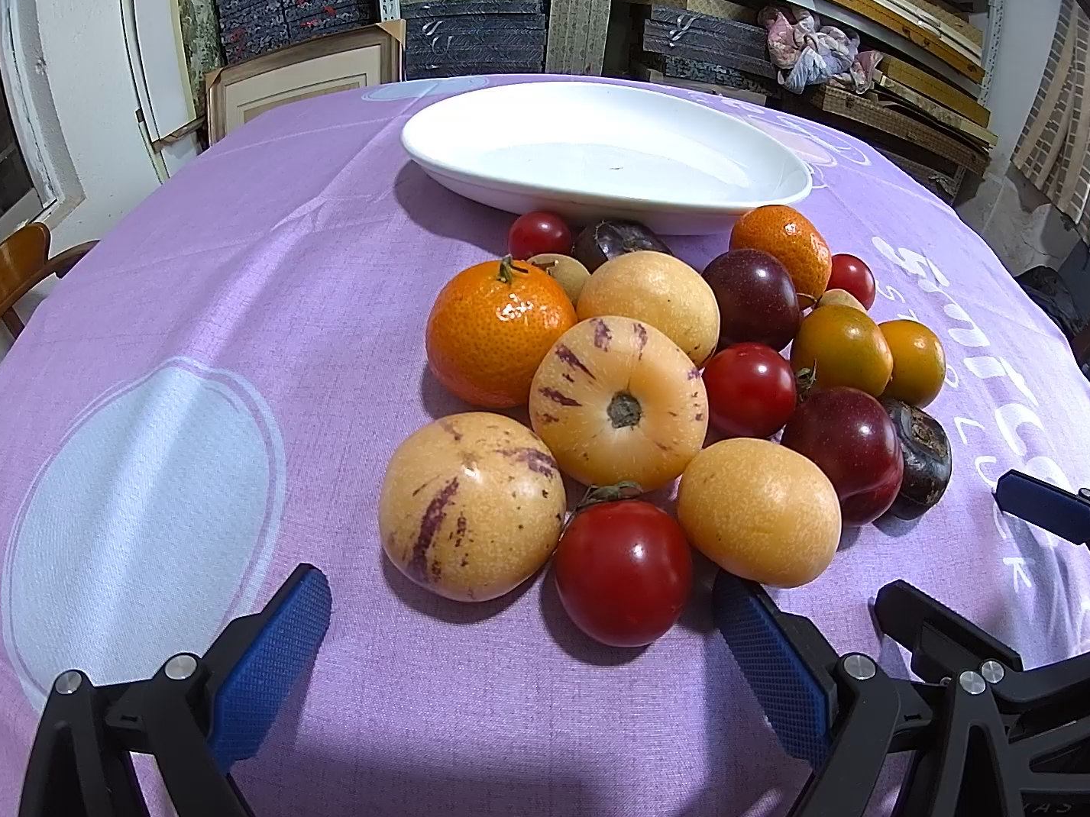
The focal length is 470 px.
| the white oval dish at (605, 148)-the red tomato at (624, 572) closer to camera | red tomato |
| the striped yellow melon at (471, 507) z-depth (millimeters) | 91 |
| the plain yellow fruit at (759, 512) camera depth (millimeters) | 88 |
